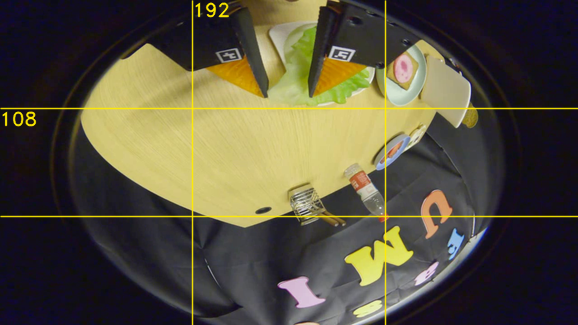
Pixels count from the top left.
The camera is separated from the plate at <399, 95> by 0.215 m.
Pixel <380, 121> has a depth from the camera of 0.302 m.
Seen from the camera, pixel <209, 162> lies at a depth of 0.215 m.
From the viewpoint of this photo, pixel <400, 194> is 0.616 m away.
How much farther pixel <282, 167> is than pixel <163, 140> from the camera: 0.162 m.
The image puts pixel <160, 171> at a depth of 0.182 m.
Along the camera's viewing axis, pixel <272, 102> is 0.173 m out.
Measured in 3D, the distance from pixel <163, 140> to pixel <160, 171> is 0.082 m.
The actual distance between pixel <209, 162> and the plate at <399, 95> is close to 0.414 m.
